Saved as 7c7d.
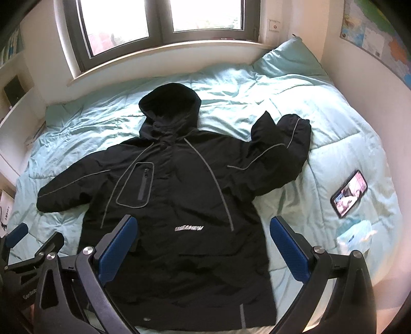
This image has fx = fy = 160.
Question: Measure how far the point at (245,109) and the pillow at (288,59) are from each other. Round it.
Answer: 41 centimeters.

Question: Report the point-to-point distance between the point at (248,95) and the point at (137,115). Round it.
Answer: 54 centimeters.

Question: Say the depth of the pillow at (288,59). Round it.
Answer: 58 centimeters.

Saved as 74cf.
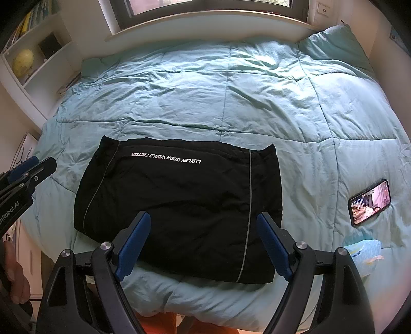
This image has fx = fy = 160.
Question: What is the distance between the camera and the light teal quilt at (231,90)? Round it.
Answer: 56 centimeters.

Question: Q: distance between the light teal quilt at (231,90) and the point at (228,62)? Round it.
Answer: 23 centimeters.

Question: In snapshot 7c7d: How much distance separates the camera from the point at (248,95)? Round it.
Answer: 69 centimeters.

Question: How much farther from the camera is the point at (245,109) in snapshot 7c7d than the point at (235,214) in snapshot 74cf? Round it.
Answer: 33 centimeters.

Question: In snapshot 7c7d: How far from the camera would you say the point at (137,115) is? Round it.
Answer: 66 centimeters.

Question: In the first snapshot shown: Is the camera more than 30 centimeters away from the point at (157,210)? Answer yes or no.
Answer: Yes.

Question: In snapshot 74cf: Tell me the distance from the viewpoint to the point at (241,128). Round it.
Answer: 48 centimeters.

